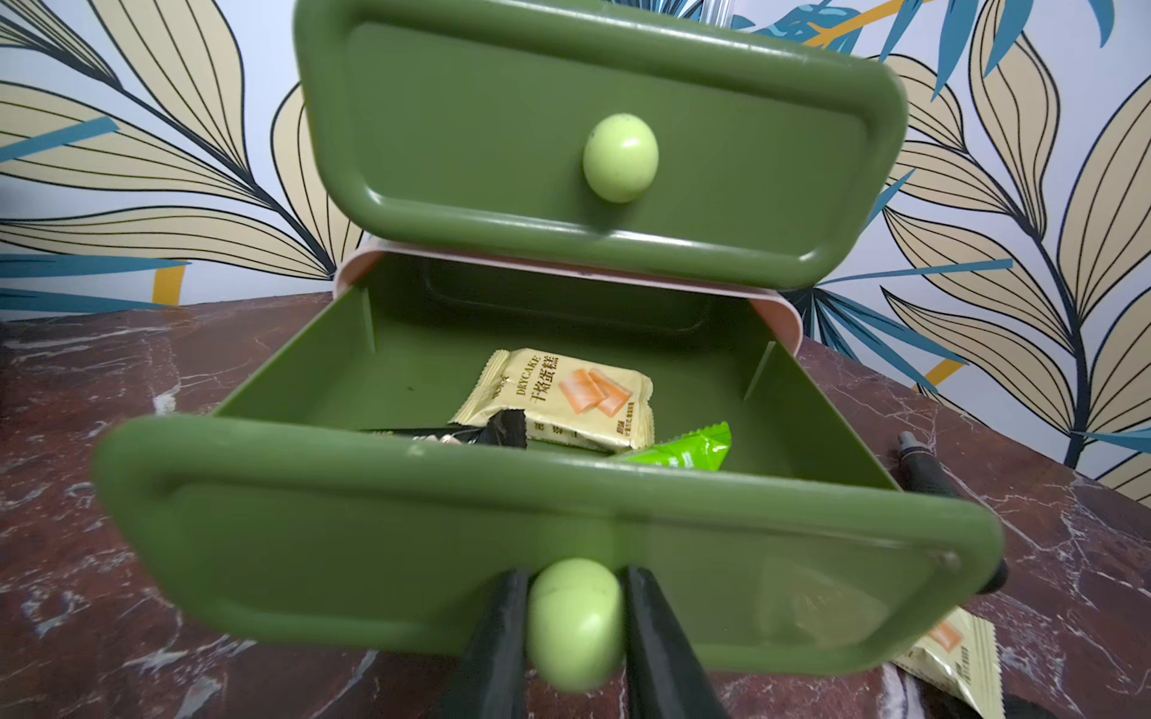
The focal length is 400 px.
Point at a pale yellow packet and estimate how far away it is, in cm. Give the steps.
Pixel: (581, 400)
Opposite edges: (477, 381), (652, 419)
Size in pixels = sqrt((652 - 477)**2 + (419 - 381)**2) = 179 px
Actual size ~ 8.5 cm
Distance from the camera = focal length * actual size / size in pixels = 400 * 8.5 / 179 = 19.0 cm
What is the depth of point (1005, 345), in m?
0.440
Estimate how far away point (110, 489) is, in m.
0.074
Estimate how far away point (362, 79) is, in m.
0.121
